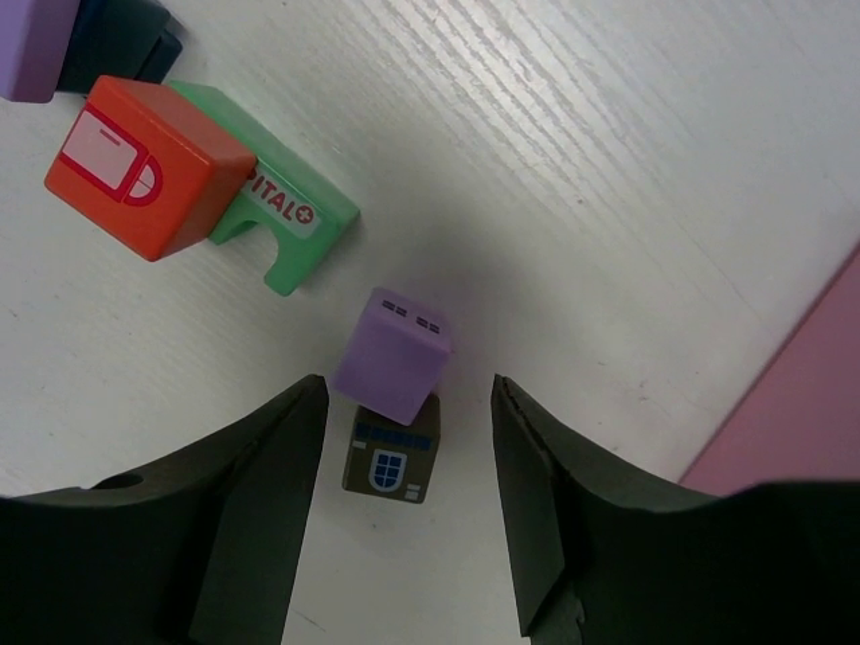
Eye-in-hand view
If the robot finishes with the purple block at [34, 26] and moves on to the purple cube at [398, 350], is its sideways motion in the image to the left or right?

Right.

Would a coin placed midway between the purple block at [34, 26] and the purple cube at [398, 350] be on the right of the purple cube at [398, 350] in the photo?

No.

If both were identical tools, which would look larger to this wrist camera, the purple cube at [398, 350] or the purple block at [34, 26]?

The purple block.

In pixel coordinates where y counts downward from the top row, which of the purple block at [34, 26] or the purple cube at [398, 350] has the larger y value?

The purple cube.

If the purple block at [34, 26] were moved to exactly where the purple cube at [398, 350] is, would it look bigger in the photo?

No.

